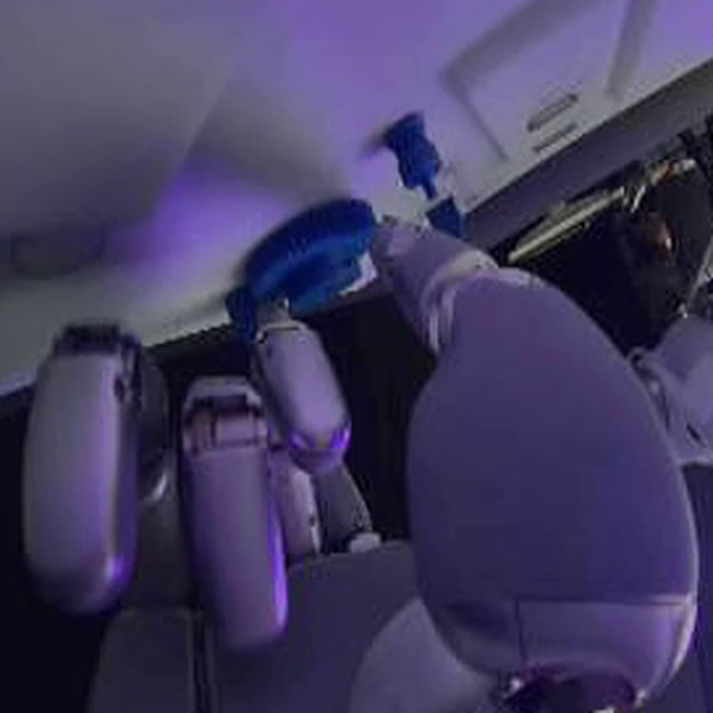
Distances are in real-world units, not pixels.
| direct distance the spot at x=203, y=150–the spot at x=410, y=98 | 2.3in |
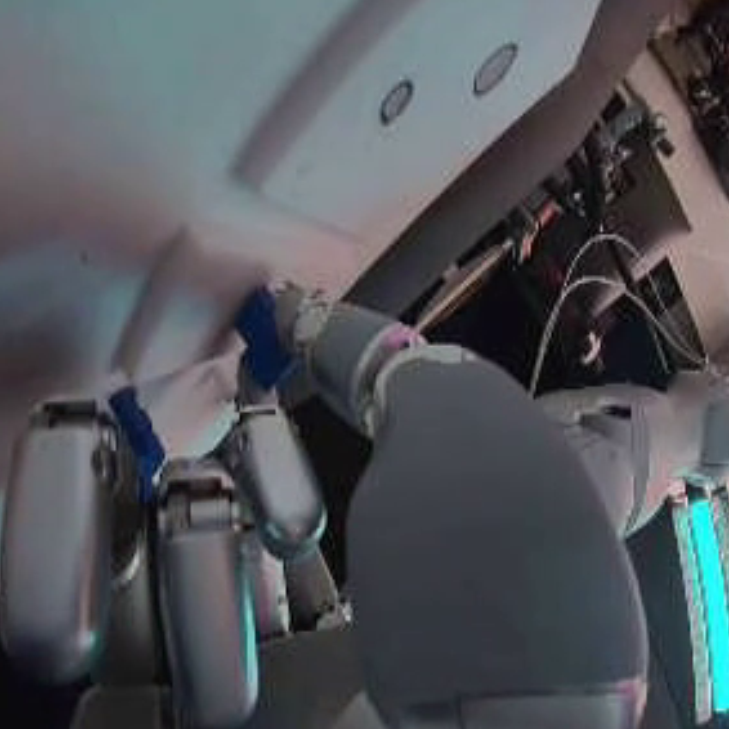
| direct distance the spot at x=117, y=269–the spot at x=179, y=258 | 0.7in |
